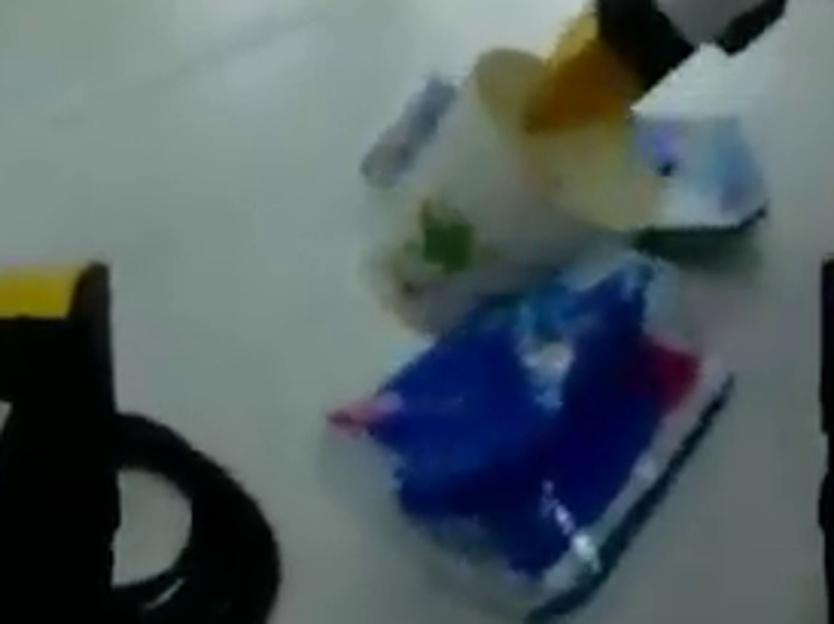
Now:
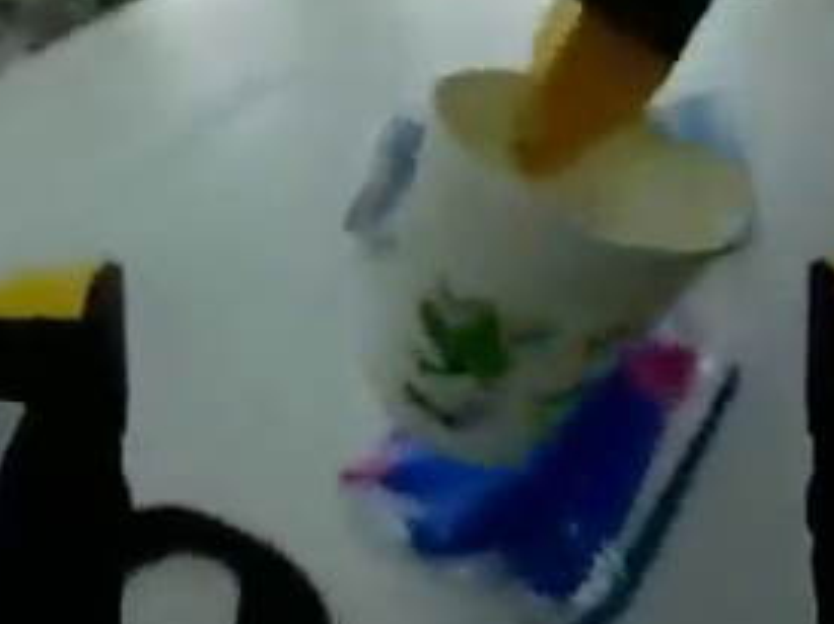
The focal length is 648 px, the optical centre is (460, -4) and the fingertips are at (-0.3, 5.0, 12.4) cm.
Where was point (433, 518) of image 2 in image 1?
[414, 471]
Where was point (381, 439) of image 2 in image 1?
[377, 386]
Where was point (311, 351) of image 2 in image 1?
[310, 288]
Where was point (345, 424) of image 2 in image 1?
[343, 365]
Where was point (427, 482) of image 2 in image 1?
[414, 436]
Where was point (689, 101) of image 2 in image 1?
[668, 123]
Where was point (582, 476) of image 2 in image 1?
[568, 457]
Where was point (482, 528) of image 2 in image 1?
[463, 490]
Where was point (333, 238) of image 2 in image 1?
[347, 181]
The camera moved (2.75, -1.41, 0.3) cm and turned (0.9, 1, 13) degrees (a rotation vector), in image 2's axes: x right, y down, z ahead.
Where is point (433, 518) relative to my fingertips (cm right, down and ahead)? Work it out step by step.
In image 1: (414, 471)
Lens distortion: too large to triangulate
Depth by eye ~ 15.0 cm
Right of the camera ~ -0.8 cm
Down from the camera ~ 16.0 cm
Offset = (right, down, depth) - fingertips = (-0.8, 16.0, 15.0) - (-0.3, 5.0, 12.4) = (-0.5, 11.0, 2.6) cm
Would closing now pinch that exact spot? no
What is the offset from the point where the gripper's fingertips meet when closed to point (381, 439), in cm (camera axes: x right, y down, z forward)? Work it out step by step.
In image 1: (377, 386)
Lens distortion: too large to triangulate
Depth by eye ~ 21.4 cm
Right of the camera ~ -3.2 cm
Down from the camera ~ 17.8 cm
Offset = (right, down, depth) - fingertips = (-3.2, 17.8, 21.4) - (-0.3, 5.0, 12.4) = (-2.9, 12.8, 9.0) cm
Would closing now pinch that exact spot? no
